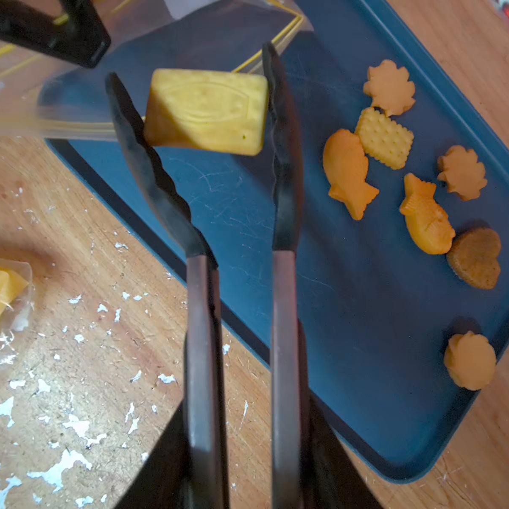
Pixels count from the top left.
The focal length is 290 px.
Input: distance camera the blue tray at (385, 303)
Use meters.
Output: 0.235 m
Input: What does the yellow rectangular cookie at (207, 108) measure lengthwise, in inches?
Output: 1.8 in
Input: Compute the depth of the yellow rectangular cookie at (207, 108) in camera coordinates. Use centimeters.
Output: 11.0 cm
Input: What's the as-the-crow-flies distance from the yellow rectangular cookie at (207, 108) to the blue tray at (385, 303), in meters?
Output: 0.202 m
